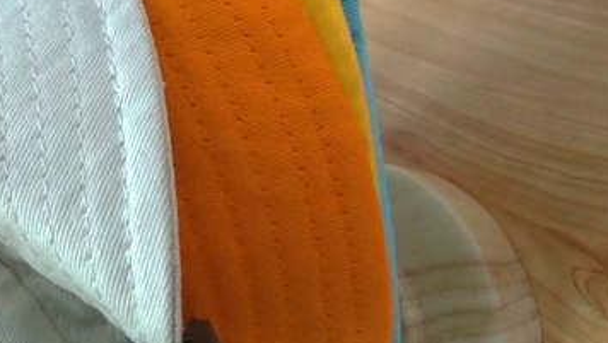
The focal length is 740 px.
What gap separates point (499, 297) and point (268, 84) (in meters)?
0.14

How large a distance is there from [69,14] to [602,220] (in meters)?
0.18

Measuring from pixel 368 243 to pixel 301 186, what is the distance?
16 millimetres

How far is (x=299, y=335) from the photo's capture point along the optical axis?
14.1 centimetres

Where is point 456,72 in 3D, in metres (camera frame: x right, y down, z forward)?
(0.058, -0.038, 0.301)

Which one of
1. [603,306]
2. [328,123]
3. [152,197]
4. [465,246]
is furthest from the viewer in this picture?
[465,246]

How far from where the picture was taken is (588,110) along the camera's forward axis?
25.5 cm

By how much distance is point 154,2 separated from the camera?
13.8 cm

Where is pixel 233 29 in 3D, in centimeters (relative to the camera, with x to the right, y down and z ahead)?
(-1.4, -2.6, 13.8)

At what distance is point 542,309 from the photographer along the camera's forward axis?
0.26 m

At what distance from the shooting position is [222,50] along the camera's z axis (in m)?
0.14

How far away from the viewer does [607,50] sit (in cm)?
25.4

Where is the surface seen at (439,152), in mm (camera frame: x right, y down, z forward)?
(52, -7, 300)

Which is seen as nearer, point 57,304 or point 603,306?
point 57,304

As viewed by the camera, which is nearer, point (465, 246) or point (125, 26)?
point (125, 26)

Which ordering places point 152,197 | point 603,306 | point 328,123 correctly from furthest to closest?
point 603,306
point 328,123
point 152,197

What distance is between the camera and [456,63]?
11.86 inches

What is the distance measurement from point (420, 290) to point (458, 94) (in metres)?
0.08

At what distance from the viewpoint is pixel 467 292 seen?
254mm

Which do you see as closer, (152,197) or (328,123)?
(152,197)

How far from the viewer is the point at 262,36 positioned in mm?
139

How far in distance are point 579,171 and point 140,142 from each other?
0.582ft

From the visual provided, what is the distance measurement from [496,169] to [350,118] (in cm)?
15.3
